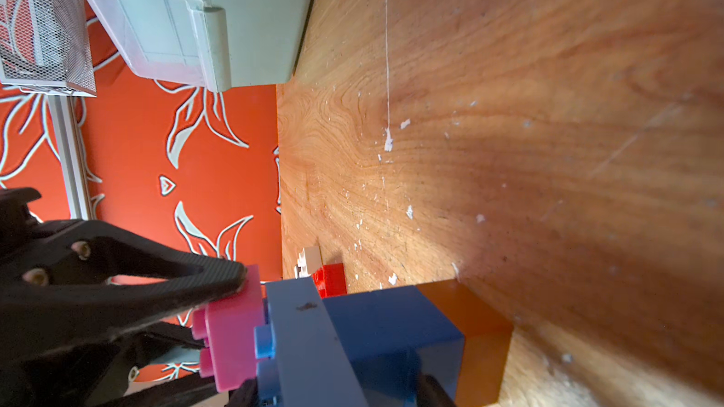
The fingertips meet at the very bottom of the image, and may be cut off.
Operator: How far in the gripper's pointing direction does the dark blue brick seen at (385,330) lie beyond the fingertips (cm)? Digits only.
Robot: 1.1
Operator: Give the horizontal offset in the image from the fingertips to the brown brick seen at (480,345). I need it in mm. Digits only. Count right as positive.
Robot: +45
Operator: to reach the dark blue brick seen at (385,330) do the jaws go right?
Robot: yes
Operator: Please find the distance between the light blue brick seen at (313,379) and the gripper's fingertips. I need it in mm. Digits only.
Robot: 24
